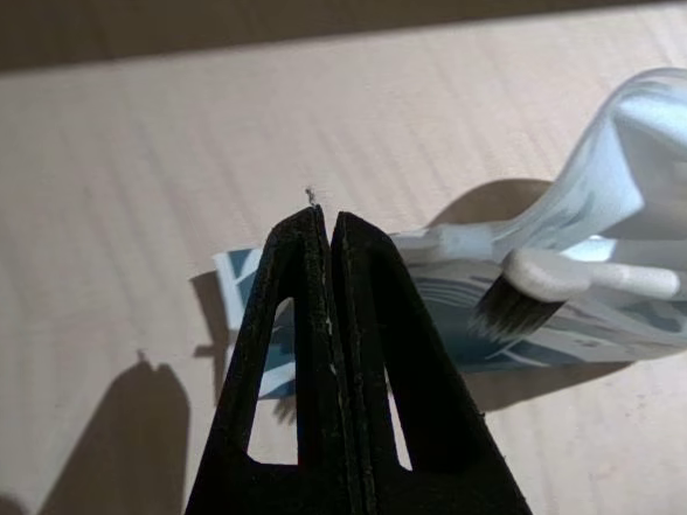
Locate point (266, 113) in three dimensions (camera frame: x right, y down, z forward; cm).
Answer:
(-2.6, -4.7, 24.9)

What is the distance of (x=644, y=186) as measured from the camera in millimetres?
218

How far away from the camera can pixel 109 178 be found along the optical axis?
221mm

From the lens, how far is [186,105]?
23.8 centimetres

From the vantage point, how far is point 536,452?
9.75 inches

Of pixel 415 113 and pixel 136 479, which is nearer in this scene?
pixel 136 479

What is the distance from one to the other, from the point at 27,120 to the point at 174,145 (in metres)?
0.044

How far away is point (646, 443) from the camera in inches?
10.41

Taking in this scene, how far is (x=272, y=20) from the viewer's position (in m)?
0.260

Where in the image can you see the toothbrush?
[569, 278]

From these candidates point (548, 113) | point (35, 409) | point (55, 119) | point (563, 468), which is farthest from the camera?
point (548, 113)

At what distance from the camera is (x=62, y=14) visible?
0.232 metres

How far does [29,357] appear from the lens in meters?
0.198

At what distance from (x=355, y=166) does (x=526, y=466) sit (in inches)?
4.33

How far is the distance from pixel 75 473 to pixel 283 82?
14.0 centimetres

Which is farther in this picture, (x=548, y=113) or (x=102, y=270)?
(x=548, y=113)

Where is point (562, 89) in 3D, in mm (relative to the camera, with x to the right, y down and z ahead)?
(82, -64, 300)
